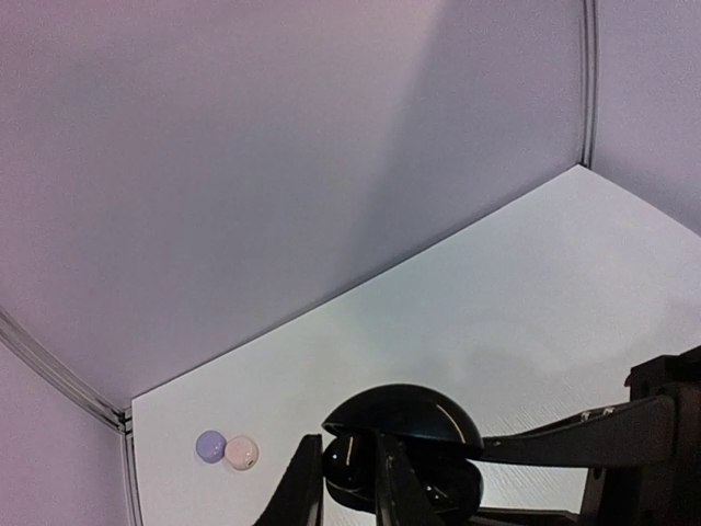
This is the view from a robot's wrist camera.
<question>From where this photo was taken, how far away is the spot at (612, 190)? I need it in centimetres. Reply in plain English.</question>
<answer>The spot at (612, 190) lies at roughly 66.8 cm from the camera.</answer>
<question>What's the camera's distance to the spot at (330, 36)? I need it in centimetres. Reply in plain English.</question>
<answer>In camera coordinates, the spot at (330, 36) has a depth of 42.4 cm.</answer>
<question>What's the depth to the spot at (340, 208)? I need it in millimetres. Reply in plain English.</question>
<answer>In this image, the depth of the spot at (340, 208) is roughly 576 mm.</answer>
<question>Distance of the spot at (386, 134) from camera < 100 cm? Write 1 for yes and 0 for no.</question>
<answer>1</answer>
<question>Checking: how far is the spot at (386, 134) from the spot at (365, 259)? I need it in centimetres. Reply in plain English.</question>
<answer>The 3D distance between the spot at (386, 134) and the spot at (365, 259) comes to 22.3 cm.</answer>
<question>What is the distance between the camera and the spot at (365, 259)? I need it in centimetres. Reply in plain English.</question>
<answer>The spot at (365, 259) has a depth from the camera of 65.6 cm.</answer>
